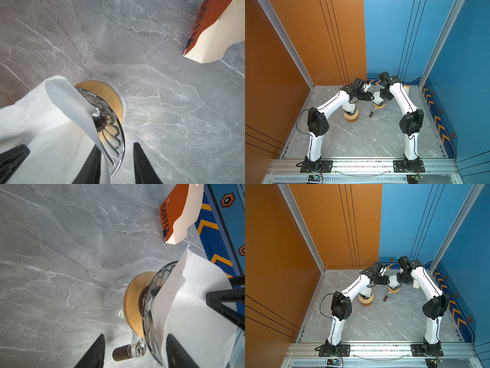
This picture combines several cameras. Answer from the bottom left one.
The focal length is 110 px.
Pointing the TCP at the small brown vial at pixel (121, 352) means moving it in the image down.
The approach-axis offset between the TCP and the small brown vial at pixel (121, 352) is 0.06m.
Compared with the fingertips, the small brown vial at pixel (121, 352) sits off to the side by 0.03m left.
